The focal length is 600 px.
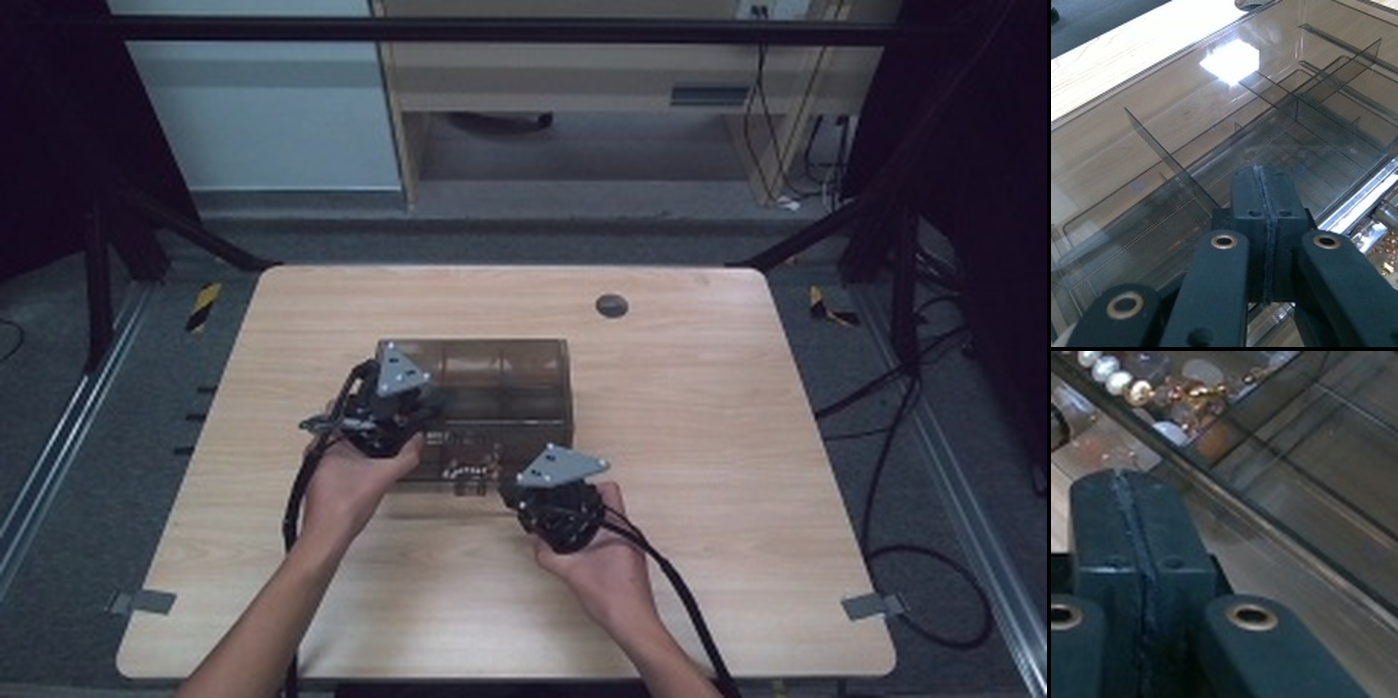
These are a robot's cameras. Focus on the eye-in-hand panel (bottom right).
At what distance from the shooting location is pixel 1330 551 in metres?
0.181

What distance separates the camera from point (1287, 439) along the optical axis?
0.659 feet

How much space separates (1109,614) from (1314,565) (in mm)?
28

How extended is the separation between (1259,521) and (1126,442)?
0.096 feet

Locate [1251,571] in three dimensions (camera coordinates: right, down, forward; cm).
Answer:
(0.4, 0.7, 9.6)

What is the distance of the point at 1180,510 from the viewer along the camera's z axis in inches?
3.58

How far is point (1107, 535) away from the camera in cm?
8.3

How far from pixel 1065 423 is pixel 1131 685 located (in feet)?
0.184

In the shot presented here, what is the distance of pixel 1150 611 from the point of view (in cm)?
7.7

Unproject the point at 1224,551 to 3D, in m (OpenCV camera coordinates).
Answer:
(-0.001, 0.004, 0.098)

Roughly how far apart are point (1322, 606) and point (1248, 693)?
31mm

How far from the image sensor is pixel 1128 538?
8.3 centimetres

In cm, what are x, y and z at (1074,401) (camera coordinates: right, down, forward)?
(-2.7, -2.3, 10.5)

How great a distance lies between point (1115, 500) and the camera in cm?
9.3

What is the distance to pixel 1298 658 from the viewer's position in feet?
0.220

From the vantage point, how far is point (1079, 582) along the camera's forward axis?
0.246 ft
